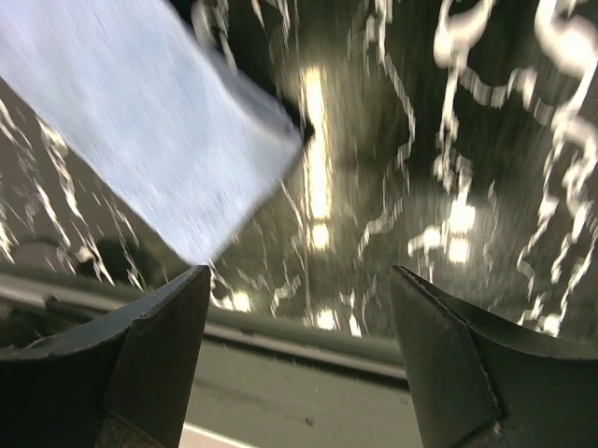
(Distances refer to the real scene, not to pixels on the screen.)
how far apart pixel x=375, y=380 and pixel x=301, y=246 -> 11.6 cm
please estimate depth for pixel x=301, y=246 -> 23.9 cm
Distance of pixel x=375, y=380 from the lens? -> 26.6 cm
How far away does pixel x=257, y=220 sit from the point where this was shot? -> 24.3 cm
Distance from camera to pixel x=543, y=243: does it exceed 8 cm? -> Yes
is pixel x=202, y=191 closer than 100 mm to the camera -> No
